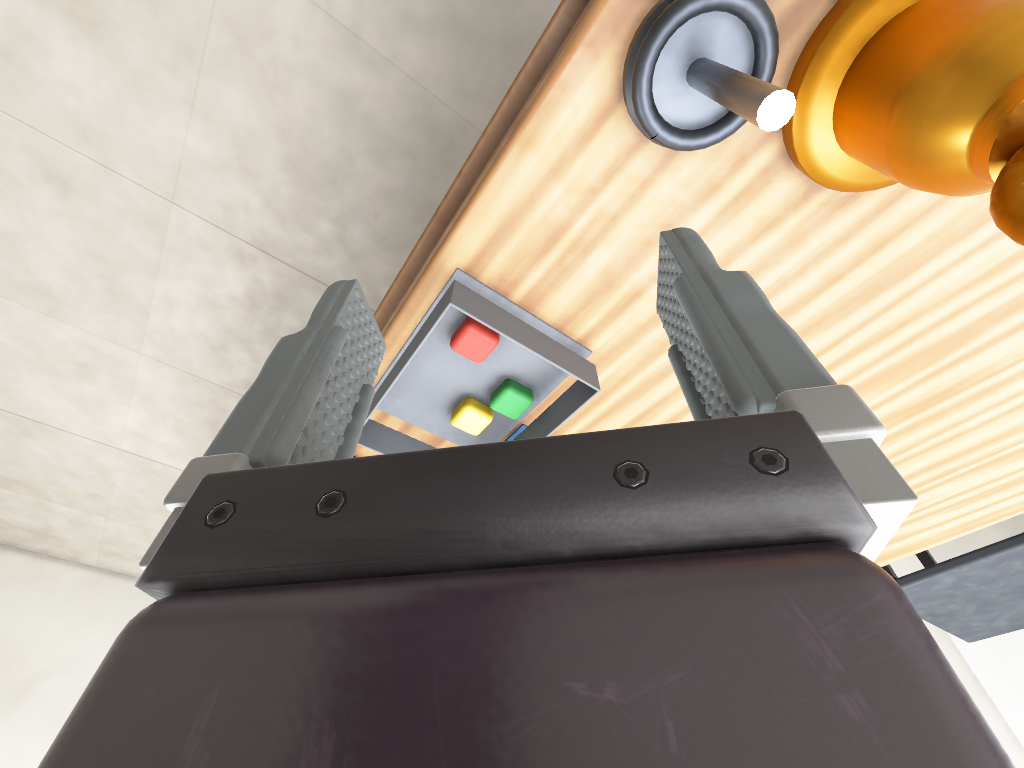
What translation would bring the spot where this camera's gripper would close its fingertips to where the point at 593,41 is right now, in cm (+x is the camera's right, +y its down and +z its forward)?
(6.3, -23.4, 19.9)

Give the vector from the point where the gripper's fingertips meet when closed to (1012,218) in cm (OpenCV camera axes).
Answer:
(25.9, -5.5, 8.4)

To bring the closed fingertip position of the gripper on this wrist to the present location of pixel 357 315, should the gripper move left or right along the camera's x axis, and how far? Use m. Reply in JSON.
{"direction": "left", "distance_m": 0.048}

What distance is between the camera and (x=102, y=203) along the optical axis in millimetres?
1170

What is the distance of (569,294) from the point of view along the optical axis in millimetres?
496

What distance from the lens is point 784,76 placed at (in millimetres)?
363

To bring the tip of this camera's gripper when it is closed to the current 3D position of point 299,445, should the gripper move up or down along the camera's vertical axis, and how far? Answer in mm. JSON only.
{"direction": "down", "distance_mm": 44}

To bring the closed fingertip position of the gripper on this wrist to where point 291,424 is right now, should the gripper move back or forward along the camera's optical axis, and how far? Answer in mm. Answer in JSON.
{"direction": "back", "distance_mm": 51}

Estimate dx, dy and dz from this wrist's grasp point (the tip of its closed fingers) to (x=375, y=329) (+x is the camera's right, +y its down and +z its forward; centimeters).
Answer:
(-4.6, 1.1, 0.6)

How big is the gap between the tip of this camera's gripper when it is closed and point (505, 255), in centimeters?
33.2

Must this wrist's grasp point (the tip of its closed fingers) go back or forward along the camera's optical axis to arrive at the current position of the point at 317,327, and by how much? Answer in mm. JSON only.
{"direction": "back", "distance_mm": 25}

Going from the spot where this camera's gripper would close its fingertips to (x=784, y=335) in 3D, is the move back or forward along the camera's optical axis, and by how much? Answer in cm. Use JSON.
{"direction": "back", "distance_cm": 5.9}

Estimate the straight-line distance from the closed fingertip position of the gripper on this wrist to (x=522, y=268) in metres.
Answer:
0.338

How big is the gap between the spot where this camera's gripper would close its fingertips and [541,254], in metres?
0.332

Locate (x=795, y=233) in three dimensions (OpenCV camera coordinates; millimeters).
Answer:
(280, -149, 449)

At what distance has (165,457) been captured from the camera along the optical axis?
1.848 m

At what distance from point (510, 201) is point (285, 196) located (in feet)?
3.194

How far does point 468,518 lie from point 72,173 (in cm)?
160.7

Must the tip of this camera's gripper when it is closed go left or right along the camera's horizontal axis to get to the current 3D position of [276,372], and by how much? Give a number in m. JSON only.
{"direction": "left", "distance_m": 0.058}

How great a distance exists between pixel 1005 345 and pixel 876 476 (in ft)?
2.331
